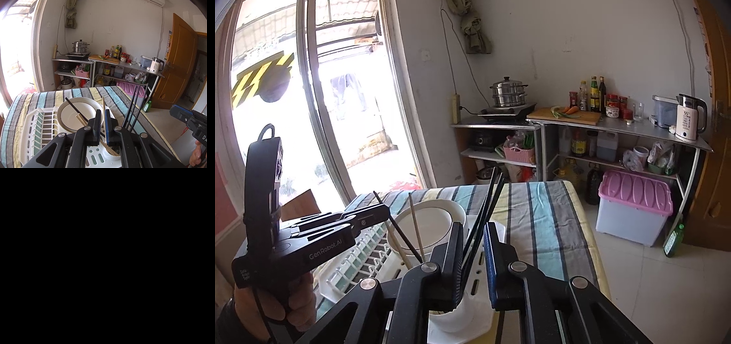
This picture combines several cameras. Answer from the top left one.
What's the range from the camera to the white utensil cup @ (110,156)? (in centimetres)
15.1cm.
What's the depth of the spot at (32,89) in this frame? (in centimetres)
135.1cm.
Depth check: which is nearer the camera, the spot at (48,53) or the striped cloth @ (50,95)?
The striped cloth @ (50,95).
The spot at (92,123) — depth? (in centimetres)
8.7cm.
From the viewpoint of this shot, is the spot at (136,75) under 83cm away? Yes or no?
No.
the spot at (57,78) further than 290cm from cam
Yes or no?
No.
